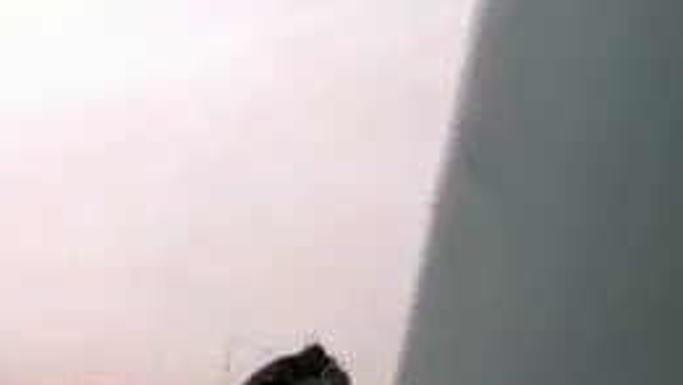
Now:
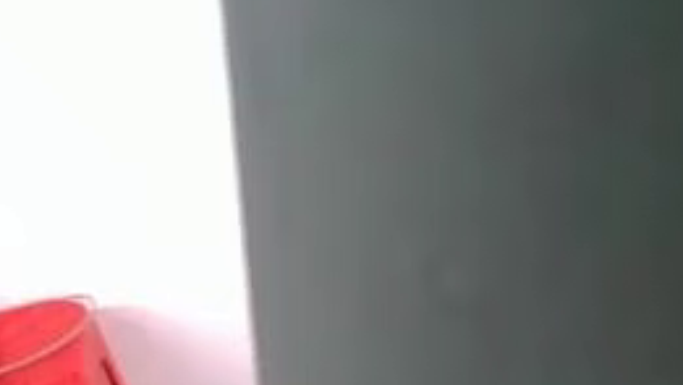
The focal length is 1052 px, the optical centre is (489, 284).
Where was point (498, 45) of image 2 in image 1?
out of view
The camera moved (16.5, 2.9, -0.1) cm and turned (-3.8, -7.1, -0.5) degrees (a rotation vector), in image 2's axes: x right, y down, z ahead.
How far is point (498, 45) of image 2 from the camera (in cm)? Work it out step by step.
In image 1: out of view, so can't triangulate
Depth by eye ≈ 4.2 cm
